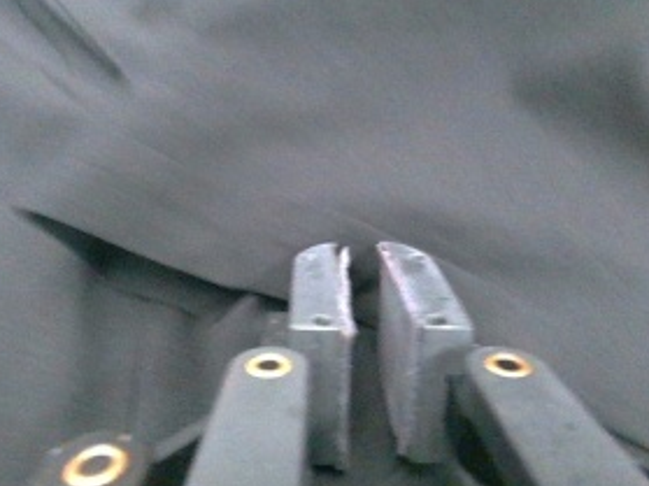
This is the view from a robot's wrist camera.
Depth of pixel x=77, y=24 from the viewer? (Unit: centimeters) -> Approx. 16.3 cm.
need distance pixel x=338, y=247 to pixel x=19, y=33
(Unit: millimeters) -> Approx. 133 mm.
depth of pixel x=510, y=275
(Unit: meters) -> Approx. 0.118 m.
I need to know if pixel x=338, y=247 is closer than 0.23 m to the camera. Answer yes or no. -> Yes.
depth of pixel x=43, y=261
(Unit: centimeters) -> Approx. 10.1 cm.
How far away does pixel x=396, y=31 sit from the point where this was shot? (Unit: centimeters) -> Approx. 17.3 cm.
